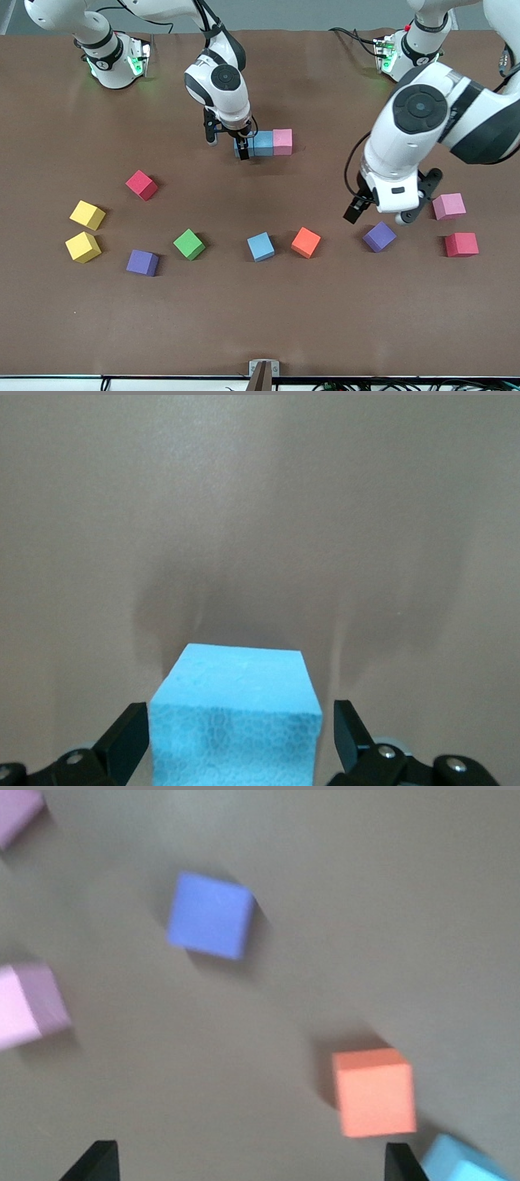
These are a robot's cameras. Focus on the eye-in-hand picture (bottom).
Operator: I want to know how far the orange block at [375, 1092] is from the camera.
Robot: 38.8 centimeters
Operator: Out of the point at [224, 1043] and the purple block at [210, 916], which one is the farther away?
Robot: the point at [224, 1043]
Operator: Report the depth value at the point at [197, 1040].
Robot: 45.7 centimeters
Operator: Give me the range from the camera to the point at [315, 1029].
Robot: 44.8 centimeters
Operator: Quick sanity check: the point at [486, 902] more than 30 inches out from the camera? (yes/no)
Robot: no
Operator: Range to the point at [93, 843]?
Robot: 44.8 centimeters
